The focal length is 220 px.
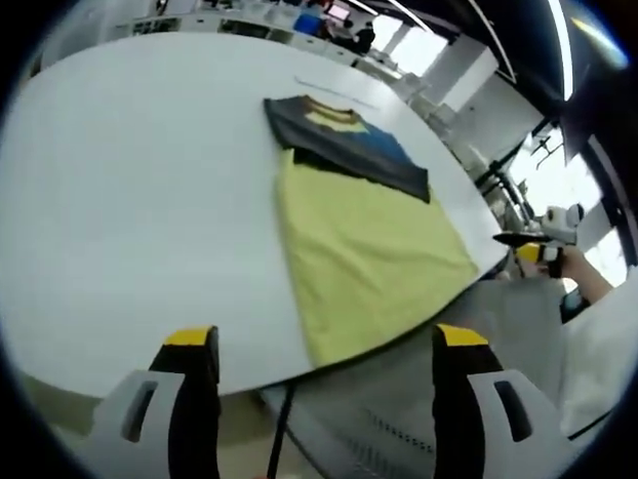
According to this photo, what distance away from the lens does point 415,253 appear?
27.6 centimetres

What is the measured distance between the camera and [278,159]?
0.837 ft

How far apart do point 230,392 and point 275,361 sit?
0.043m

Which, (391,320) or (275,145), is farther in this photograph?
(275,145)

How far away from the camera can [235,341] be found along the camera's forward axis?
137 mm

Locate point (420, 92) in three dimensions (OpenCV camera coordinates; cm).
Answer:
(119.0, -174.4, 194.8)

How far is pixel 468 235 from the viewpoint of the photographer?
411 millimetres

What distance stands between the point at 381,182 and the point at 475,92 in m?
4.962

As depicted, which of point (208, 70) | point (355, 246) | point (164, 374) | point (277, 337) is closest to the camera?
point (164, 374)

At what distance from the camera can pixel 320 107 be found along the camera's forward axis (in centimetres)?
39.0

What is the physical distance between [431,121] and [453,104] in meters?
1.146

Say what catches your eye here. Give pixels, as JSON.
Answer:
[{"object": "white counter", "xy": [131, 201]}]

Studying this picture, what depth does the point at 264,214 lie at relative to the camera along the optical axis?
8.06 inches

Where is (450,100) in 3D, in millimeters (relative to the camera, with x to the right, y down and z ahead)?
(2561, -2731, 3019)

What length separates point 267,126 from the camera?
11.16 inches

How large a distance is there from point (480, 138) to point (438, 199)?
486.7cm

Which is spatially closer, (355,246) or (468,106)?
(355,246)

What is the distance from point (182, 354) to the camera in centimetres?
7.0
